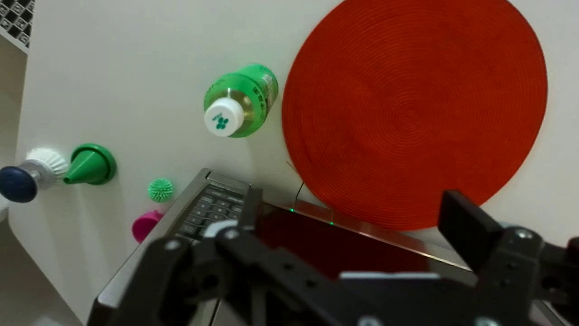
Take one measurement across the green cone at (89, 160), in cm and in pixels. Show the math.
Physical size ~ 6.2 cm
Edge pixels: (89, 184), (90, 143)
Size in pixels = sqrt((90 - 89)**2 + (184 - 143)**2) = 41 px
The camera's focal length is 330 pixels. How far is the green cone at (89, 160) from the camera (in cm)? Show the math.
Depth = focal length * physical size / size in pixels = 330 * 6.2 / 41 = 49.9 cm
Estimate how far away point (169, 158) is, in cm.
52.0
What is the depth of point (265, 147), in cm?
50.8
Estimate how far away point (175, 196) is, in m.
0.54
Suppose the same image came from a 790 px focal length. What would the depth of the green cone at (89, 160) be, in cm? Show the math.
Depth = focal length * physical size / size in pixels = 790 * 6.2 / 41 = 119.5 cm
